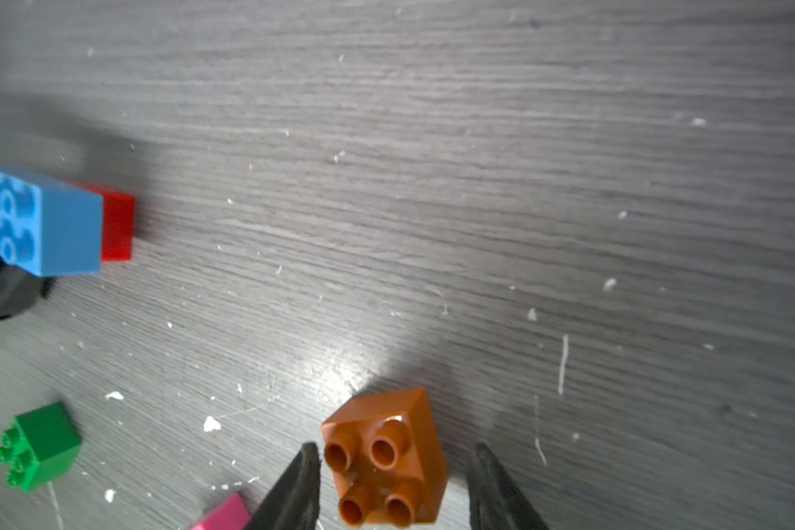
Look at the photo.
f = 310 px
In 3D, how far are the fingertips from the orange-brown brick seen at x=387, y=470, in centimeters? Answer: 0.6
